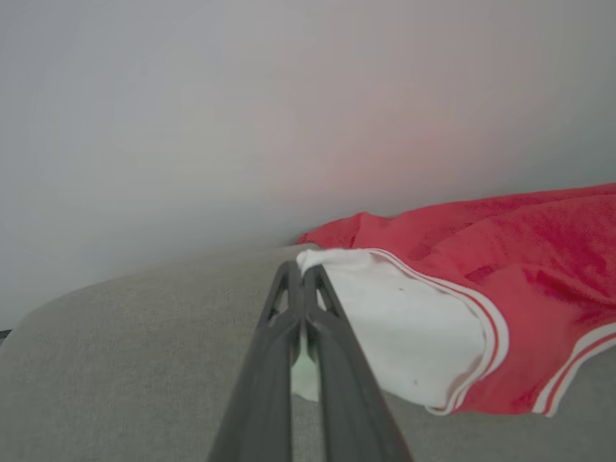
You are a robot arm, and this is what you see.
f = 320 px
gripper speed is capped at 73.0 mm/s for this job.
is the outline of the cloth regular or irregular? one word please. irregular
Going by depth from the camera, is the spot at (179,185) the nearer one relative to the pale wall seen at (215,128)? No.
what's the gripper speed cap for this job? the gripper speed is capped at 73.0 mm/s.
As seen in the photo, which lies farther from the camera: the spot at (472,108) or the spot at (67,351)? The spot at (472,108), it's more distant.
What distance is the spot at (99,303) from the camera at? About 278 millimeters from the camera.
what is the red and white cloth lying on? the red and white cloth is lying on a grey surface.
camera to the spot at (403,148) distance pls I'd say 348 millimeters.
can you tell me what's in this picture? a dark gripper is reaching over a crumpled red and white cloth on a grey surface, with a pale wall behind it.
